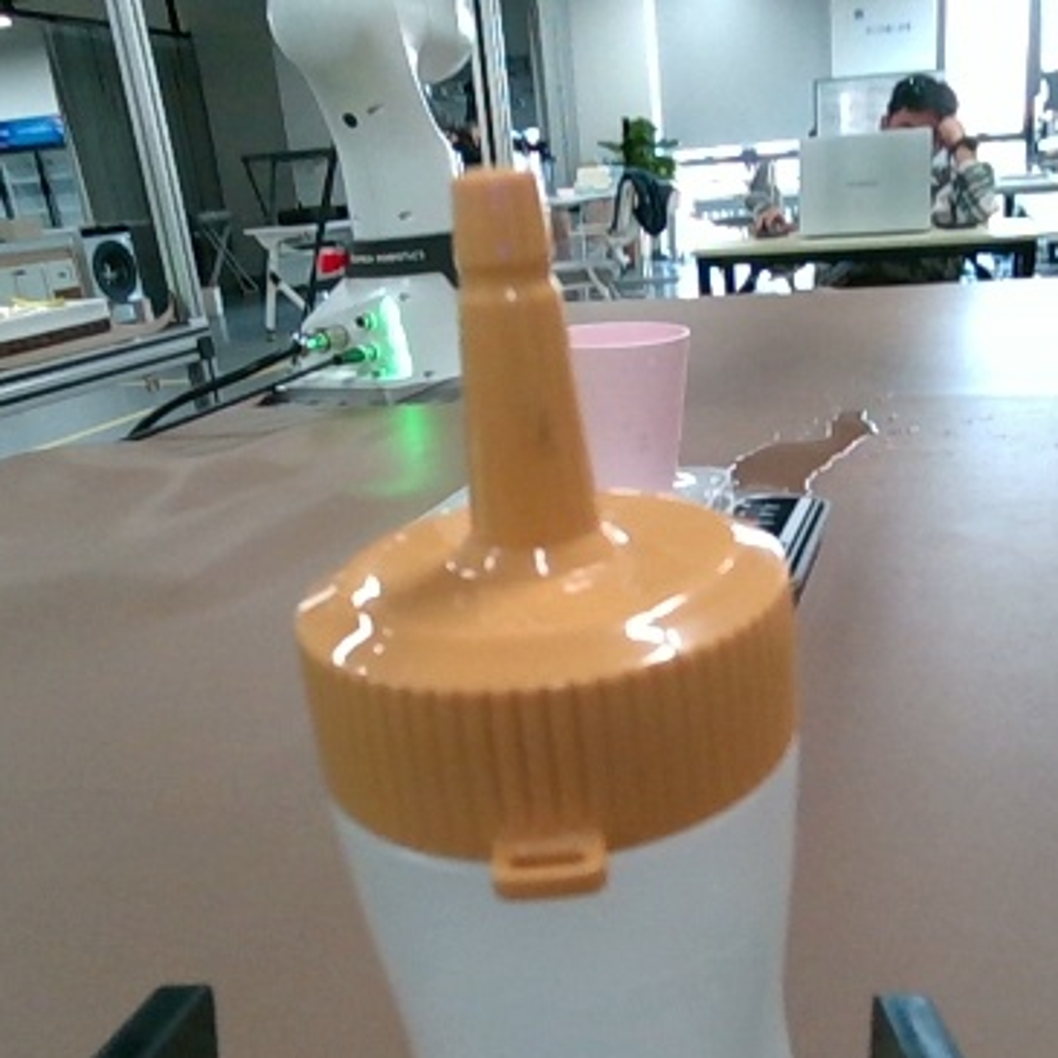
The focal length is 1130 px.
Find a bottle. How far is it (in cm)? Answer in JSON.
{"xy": [552, 668], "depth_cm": 9.7}
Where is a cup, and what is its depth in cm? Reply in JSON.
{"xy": [630, 363], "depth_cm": 52.2}
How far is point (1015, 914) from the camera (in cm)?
30.6
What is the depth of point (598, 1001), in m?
0.109
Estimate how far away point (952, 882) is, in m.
0.322
